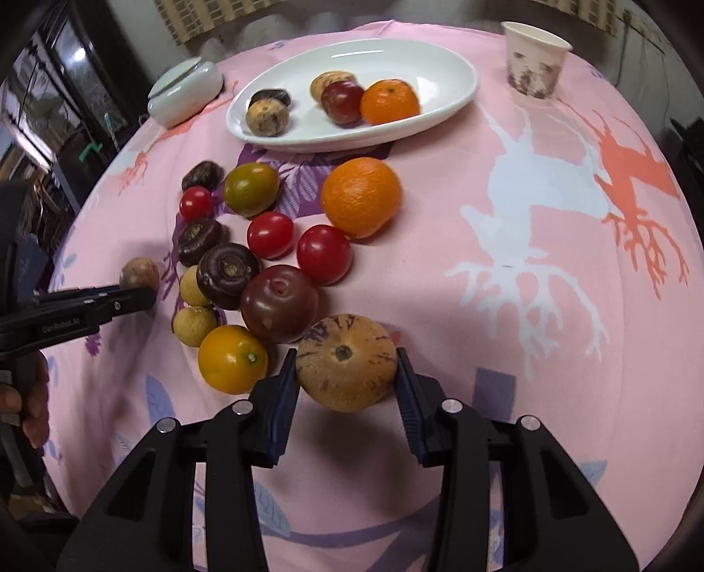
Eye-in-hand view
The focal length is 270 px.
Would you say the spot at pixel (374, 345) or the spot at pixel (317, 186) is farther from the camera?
That would be the spot at pixel (317, 186).
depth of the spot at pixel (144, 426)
It's roughly 0.14 m from the lens.
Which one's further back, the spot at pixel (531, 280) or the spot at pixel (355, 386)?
The more distant is the spot at pixel (531, 280).
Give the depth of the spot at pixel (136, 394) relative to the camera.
It's about 0.16 m away.
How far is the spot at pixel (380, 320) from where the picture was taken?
Approximately 0.14 m.
